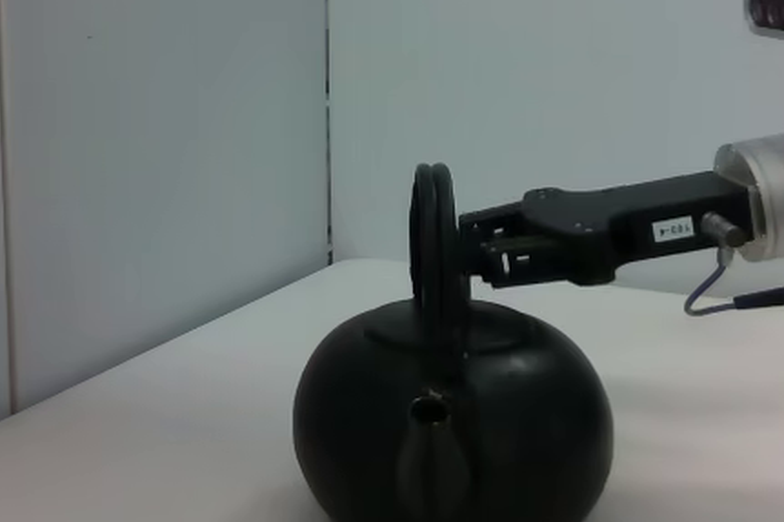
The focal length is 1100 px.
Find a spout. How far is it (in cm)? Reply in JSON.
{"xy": [432, 462], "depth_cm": 40.6}
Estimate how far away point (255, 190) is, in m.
0.853
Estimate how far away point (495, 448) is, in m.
0.404
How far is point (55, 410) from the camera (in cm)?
62.9
